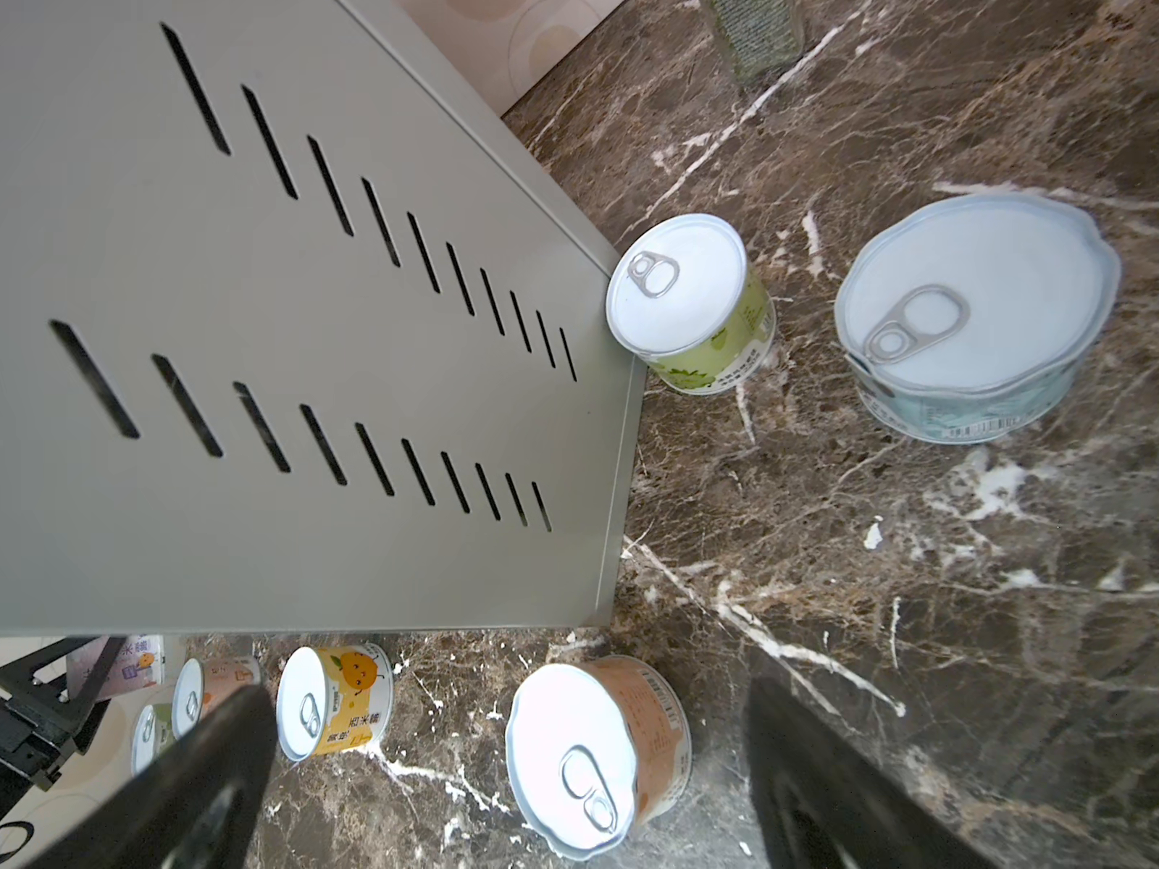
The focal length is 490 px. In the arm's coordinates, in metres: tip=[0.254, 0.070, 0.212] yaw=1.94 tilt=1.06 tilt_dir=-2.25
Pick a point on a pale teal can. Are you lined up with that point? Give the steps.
Pale teal can: at (972, 332)
Where the gripper would land if lowered vertically: (779, 666)
Gap right in the picture ≈ 0.099 m
Gap up in the picture ≈ 0.105 m
Picture right, in the arm's axes = (cos(yaw), sin(yaw)) = (cos(1.94), sin(1.94)) = (-0.361, 0.933)
Picture up, in the arm's axes = (-sin(yaw), cos(yaw)) = (-0.933, -0.361)
Move = gap right × picture right + gap up × picture up = 0.099 × (-0.361, 0.933) + 0.105 × (-0.933, -0.361) = (-0.134, 0.054) m
Target = tip + move = (0.254, 0.070) + (-0.134, 0.054) = (0.120, 0.124) m
Distance to move = √((-0.134)² + 0.054²) = 0.144 m
Lined up (within 0.02 m)? 0.144 ≥ 0.02, so no
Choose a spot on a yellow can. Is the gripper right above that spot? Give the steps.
Yellow can: at (340, 699)
Where the gripper would land if lowered vertically: (779, 666)
Gap right in the picture ≈ -0.299 m
Gap up in the picture ≈ -0.026 m
Picture right, in the arm's axes = (cos(yaw), sin(yaw)) = (cos(1.94), sin(1.94)) = (-0.361, 0.933)
Picture up, in the arm's axes = (-sin(yaw), cos(yaw)) = (-0.933, -0.361)
Move = gap right × picture right + gap up × picture up = -0.299 × (-0.361, 0.933) + (-0.026) × (-0.933, -0.361) = (0.132, -0.270) m
Target = tip + move = (0.254, 0.070) + (0.132, -0.270) = (0.386, -0.200) m
Distance to move = √(0.132² + (-0.270)²) = 0.301 m
Lined up (within 0.02 m)? 0.301 ≥ 0.02, so no
